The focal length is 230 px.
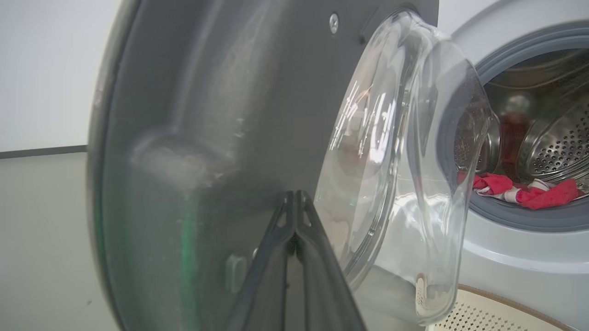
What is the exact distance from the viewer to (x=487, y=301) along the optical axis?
1.570 ft

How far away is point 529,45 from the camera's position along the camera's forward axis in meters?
0.311

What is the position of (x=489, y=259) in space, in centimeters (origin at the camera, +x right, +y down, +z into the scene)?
(40.9, 17.2, 45.3)

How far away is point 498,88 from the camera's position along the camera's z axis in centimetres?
38.5

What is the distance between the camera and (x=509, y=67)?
0.337m

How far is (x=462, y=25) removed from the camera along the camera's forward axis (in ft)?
1.108

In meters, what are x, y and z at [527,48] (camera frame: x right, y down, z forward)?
(0.352, -0.197, 0.314)

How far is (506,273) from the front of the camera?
44.5 cm

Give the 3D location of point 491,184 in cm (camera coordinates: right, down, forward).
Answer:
(41.1, 1.4, 45.4)

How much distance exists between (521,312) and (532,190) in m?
0.264

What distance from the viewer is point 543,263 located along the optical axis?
0.403m

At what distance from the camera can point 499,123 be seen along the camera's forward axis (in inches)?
16.42

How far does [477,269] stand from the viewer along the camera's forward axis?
47.6cm

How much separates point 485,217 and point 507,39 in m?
0.325
